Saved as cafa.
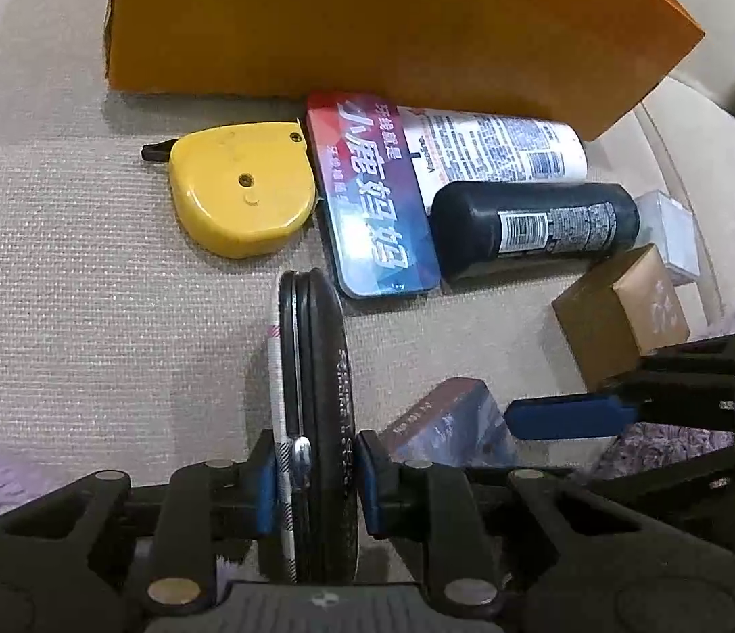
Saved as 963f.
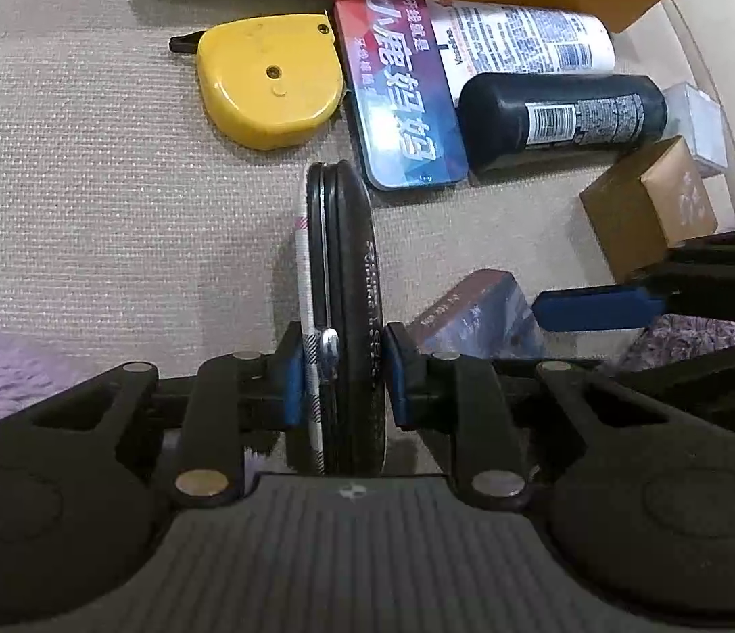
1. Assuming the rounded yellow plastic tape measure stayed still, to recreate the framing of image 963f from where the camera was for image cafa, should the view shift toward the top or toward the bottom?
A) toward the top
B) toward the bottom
B)
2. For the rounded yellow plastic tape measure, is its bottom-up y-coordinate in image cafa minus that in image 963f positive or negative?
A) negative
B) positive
A)
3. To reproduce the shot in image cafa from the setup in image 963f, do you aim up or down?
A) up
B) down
A)
